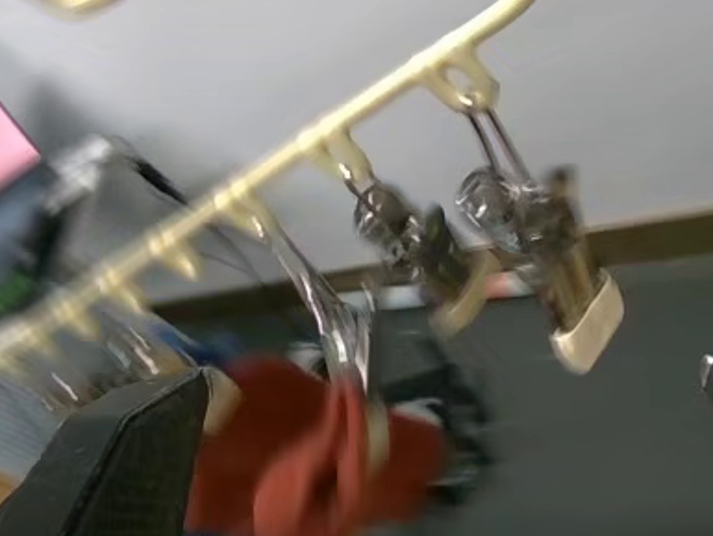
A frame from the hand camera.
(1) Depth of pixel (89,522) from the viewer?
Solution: Maybe 0.067 m.
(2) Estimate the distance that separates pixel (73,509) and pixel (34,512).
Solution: ~0.004 m
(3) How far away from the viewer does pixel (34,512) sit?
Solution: 0.066 m, roughly.
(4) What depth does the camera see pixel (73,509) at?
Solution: About 0.066 m.
